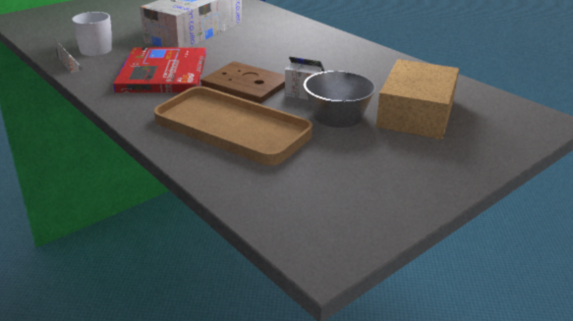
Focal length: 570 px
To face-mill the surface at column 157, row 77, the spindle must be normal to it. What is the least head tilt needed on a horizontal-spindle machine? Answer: Approx. 90°.
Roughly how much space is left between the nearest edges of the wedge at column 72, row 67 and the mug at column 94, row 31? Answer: Approx. 2.5 centimetres.
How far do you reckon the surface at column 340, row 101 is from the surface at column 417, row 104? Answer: Approx. 13.2 centimetres.
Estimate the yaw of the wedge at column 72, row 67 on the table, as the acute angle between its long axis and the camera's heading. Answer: Approx. 36°.
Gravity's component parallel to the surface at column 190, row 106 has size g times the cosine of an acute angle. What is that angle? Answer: Approx. 90°.
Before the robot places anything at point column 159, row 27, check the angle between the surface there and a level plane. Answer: Approx. 90°.
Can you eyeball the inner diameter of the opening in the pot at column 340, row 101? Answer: Approx. 12.6 centimetres.
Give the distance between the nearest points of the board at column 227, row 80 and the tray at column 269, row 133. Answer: Approx. 3.6 centimetres.
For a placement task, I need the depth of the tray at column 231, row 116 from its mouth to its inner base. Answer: Approx. 1.6 centimetres.
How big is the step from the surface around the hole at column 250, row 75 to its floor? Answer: Approx. 0.3 centimetres.
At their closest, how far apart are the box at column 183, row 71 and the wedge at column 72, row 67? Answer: Approx. 9.5 centimetres.
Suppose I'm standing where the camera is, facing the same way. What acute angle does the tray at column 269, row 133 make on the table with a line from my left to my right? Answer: Approx. 33°.
